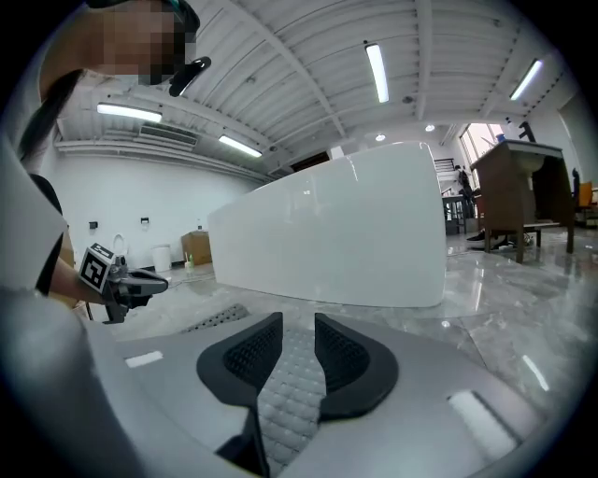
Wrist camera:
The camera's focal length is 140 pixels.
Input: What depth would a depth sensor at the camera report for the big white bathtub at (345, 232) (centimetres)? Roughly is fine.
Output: 47
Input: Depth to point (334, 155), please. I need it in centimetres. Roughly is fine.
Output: 361
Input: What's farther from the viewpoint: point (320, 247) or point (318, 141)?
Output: point (318, 141)
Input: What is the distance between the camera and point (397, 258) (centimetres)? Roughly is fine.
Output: 39
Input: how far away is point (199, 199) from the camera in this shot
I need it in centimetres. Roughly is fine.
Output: 307
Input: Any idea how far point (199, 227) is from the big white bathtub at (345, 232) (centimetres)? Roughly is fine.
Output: 311
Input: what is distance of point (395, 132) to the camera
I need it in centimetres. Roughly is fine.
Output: 245
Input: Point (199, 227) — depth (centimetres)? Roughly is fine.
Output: 263
